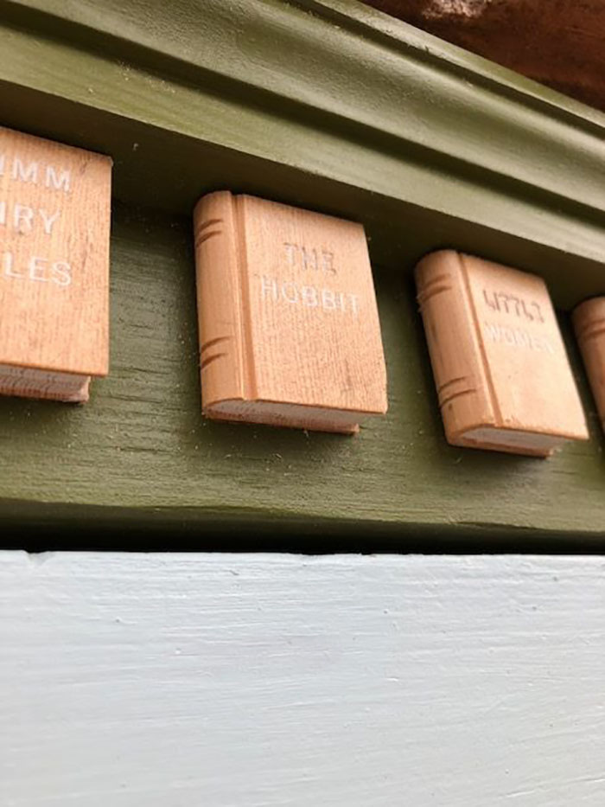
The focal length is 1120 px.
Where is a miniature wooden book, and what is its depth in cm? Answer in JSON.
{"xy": [286, 316], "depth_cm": 18.0}
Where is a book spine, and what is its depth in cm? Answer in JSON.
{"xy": [218, 300], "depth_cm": 18.0}
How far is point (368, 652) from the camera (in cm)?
17.7
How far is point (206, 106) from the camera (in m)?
0.183
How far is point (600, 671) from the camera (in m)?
0.195
